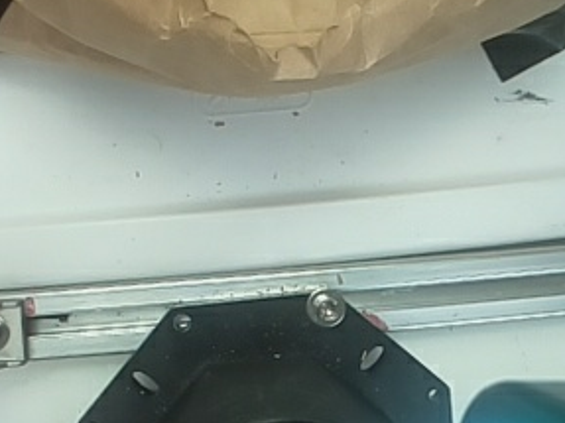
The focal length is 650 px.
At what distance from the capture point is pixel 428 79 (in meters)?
0.273

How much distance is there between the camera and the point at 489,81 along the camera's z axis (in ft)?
0.904

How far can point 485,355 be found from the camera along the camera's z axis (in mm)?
279

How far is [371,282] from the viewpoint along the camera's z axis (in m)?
0.271

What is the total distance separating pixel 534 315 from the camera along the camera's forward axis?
0.924 ft

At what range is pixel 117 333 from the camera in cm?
26.4

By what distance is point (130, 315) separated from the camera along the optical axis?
0.266 meters
